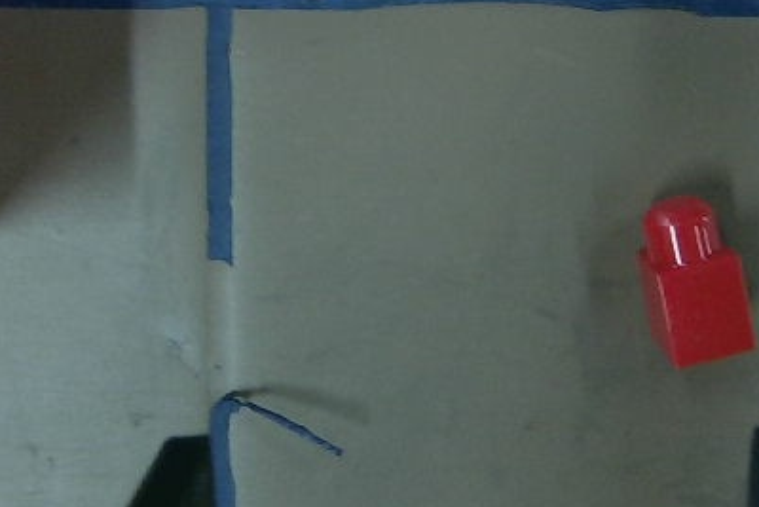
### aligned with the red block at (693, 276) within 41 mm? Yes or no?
No

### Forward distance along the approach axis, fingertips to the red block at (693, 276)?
About 15.7 cm, forward only.

